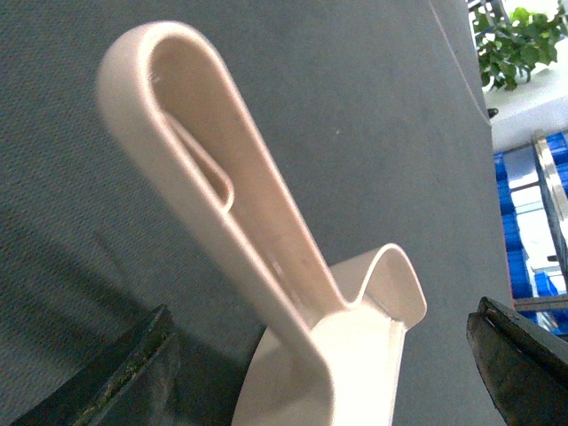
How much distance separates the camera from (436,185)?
1.827 feet

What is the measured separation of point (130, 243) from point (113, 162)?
0.038 meters

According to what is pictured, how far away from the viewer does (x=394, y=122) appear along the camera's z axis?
0.482 m

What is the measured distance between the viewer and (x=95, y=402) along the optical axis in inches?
2.62

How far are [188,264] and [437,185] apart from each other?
1.571 feet

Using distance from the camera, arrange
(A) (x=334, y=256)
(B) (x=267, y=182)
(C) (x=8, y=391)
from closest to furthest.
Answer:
(B) (x=267, y=182)
(C) (x=8, y=391)
(A) (x=334, y=256)

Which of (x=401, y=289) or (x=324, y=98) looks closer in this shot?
(x=401, y=289)

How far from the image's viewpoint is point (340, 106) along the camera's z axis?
362 millimetres

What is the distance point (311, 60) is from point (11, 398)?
32.5 centimetres

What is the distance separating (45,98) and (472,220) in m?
0.691

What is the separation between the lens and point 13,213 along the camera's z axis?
0.423 feet

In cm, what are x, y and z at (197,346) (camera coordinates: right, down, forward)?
(-4.7, 6.1, 17.3)

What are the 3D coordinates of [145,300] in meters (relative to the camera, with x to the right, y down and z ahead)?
(-0.066, 0.035, 0.158)

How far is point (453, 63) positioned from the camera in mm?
988

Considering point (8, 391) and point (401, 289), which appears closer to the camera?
point (8, 391)

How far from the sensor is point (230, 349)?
7.39 inches

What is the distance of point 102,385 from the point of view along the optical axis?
0.069m

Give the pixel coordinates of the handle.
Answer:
(222, 177)
